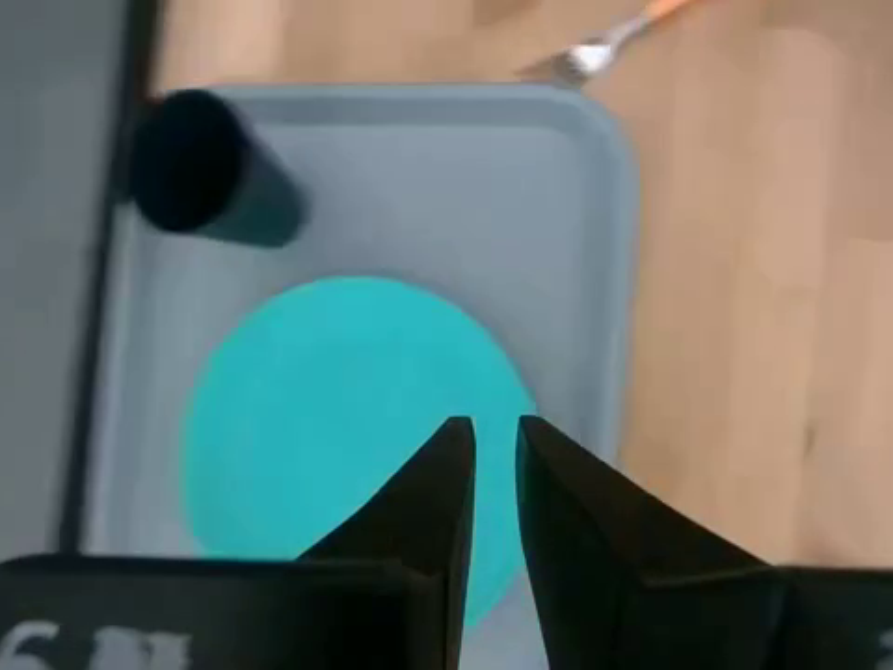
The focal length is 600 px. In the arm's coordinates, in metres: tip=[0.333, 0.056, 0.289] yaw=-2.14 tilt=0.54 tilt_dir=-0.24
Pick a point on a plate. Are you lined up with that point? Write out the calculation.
Plate: pixel (322, 410)
Where the gripper would land: (540, 439)
Offset right in the picture ≈ -0.147 m
Offset up in the picture ≈ 0.020 m
Picture right, in the arm's axes = (cos(yaw), sin(yaw)) = (cos(-2.14), sin(-2.14)) = (-0.539, -0.842)
Picture up, in the arm's axes = (-sin(yaw), cos(yaw)) = (0.842, -0.539)
Move = offset right * picture right + offset up * picture up = -0.147 * (-0.539, -0.842) + 0.020 * (0.842, -0.539) = (0.096, 0.113) m
Target = tip + move = (0.333, 0.056) + (0.096, 0.113) = (0.429, 0.169) m
Length of the move = sqrt(0.096^2 + 0.113^2) = 0.148 m
Lined up (within 0.02 m)? 0.148 >= 0.02, so no
